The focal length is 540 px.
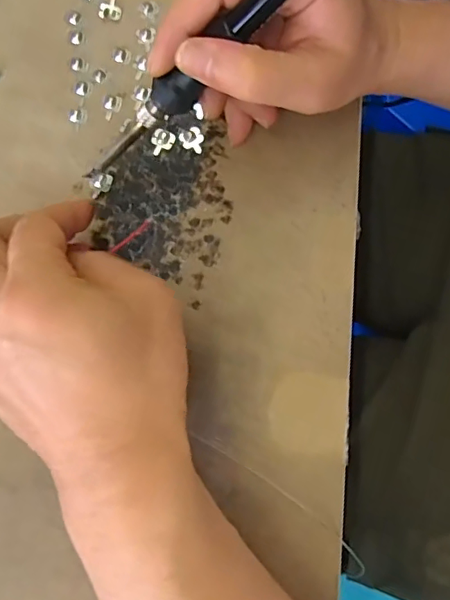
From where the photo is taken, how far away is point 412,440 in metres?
0.427

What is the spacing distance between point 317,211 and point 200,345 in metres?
0.099

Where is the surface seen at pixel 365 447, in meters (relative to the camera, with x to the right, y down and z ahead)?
(0.115, 0.116, 0.435)

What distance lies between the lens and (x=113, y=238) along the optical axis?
1.010ft

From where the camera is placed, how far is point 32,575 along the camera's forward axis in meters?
0.285

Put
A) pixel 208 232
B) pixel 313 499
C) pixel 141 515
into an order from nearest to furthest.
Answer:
1. pixel 141 515
2. pixel 313 499
3. pixel 208 232

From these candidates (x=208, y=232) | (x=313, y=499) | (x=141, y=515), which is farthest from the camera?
(x=208, y=232)

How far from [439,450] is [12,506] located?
11.95 inches

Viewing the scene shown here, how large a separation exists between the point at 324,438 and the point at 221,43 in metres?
0.198

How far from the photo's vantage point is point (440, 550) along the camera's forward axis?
41.3cm

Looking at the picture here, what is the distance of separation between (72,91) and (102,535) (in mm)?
243

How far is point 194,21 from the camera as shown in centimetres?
22.8

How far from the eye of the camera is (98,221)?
12.16 inches

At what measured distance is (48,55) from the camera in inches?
12.93

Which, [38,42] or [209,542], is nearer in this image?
[209,542]

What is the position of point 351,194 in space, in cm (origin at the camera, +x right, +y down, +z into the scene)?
(7.3, -6.2, 30.2)

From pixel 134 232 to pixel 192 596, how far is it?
0.597 ft

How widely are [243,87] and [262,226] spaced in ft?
0.300

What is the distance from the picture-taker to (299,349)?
0.962ft

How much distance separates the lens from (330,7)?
225 millimetres

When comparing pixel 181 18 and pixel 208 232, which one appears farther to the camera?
pixel 208 232

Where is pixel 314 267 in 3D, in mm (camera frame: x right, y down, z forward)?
(51, -19, 299)
